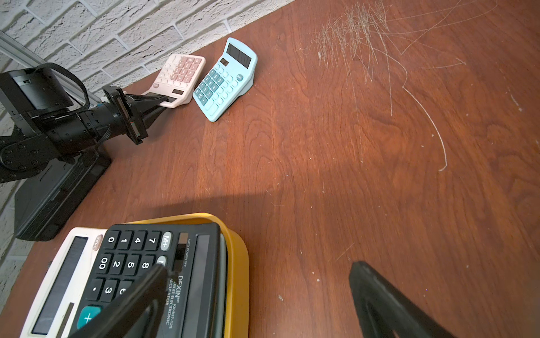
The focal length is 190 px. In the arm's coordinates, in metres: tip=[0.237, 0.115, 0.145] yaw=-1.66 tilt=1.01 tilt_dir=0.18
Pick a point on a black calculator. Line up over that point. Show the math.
Black calculator: at (186, 248)
Spot straight below the gripper: (310, 275)
Gap right in the image ≈ -0.104 m
Gap up in the image ≈ 0.021 m
Image right, in the arm's axes = (cos(yaw), sin(yaw)) = (cos(-1.66), sin(-1.66)) = (-0.089, -0.996)
Image up, in the arm's axes = (-sin(yaw), cos(yaw)) = (0.996, -0.089)
Move = gap right * image right + gap up * image up = -0.104 * (-0.089, -0.996) + 0.021 * (0.996, -0.089) = (0.030, 0.102) m
Goal = tip + move = (0.237, 0.115) + (0.030, 0.102) = (0.267, 0.217) m
Distance to move = sqrt(0.030^2 + 0.102^2) = 0.106 m
Lined up already (within 0.02 m)? 0.106 >= 0.02, so no
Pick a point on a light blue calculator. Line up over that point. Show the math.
Light blue calculator: at (227, 81)
Spot straight below the gripper: (310, 275)
Gap right in the image ≈ -0.125 m
Gap up in the image ≈ 0.322 m
Image right, in the arm's axes = (cos(yaw), sin(yaw)) = (cos(-1.66), sin(-1.66)) = (-0.089, -0.996)
Image up, in the arm's axes = (-sin(yaw), cos(yaw)) = (0.996, -0.089)
Move = gap right * image right + gap up * image up = -0.125 * (-0.089, -0.996) + 0.322 * (0.996, -0.089) = (0.332, 0.096) m
Goal = tip + move = (0.237, 0.115) + (0.332, 0.096) = (0.569, 0.211) m
Distance to move = sqrt(0.332^2 + 0.096^2) = 0.346 m
Lined up already (within 0.02 m)? 0.346 >= 0.02, so no
